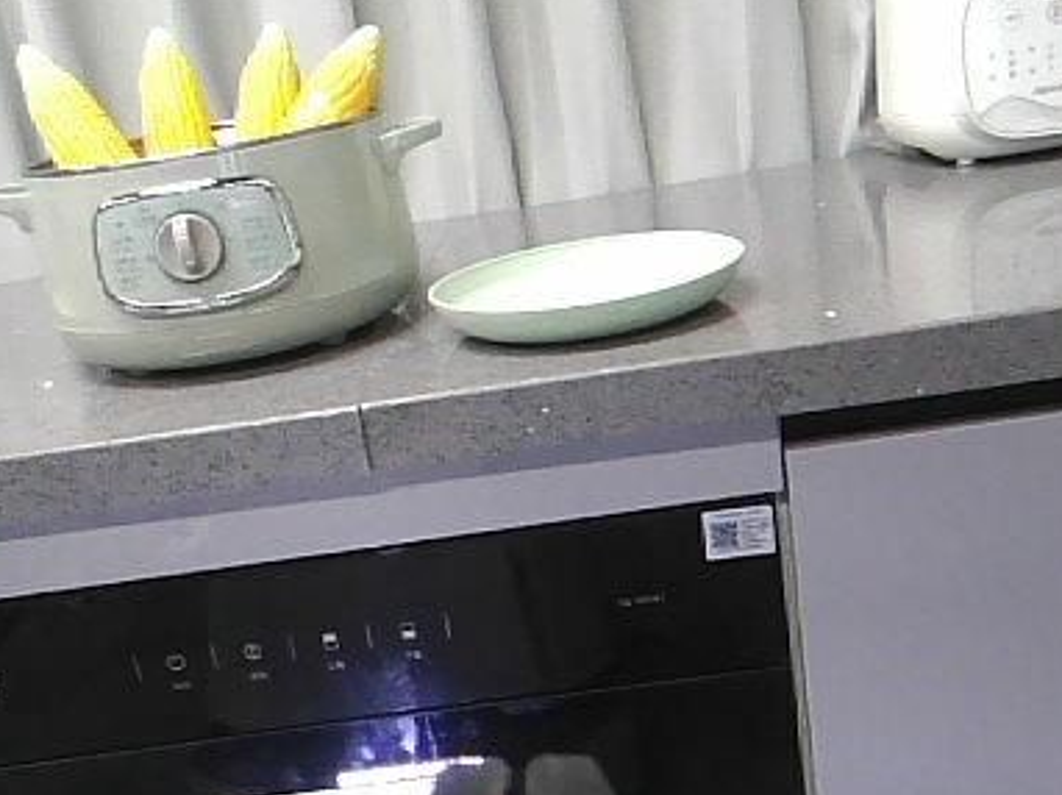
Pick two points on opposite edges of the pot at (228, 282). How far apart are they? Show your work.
Real size ≈ 12.4 cm
Edge pixels: (207, 149), (240, 357)
Size in pixels = √((240 − 207)² + (357 − 149)²) = 211 px
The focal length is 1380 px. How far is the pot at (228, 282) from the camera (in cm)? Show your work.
Depth = focal length × real size ÷ size in pixels = 1380 × 12.4 ÷ 211 = 81.1 cm
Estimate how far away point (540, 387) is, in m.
0.749
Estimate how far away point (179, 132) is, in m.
0.966
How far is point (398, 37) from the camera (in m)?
1.310
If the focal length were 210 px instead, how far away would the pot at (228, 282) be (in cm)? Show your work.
Depth = focal length × real size ÷ size in pixels = 210 × 12.4 ÷ 211 = 12.3 cm
